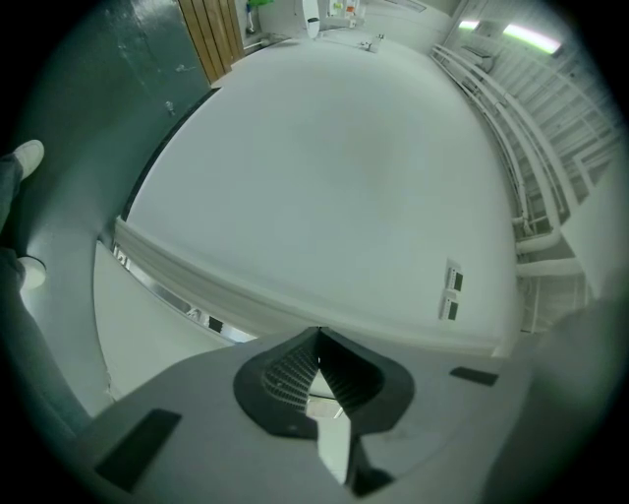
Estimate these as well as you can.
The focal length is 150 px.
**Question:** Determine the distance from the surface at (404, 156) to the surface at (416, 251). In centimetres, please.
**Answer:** 47.2

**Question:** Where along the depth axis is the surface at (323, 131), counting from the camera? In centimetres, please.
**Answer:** 56.4

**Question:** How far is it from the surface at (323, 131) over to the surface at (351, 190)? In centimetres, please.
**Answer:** 33.7

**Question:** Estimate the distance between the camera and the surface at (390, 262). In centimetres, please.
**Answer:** 50.0

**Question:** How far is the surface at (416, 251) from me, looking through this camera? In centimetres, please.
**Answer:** 51.2

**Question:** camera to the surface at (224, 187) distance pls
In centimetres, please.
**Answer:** 50.1

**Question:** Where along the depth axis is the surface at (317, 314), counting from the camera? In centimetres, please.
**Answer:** 45.8

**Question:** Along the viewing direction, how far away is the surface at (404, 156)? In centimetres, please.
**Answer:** 57.8

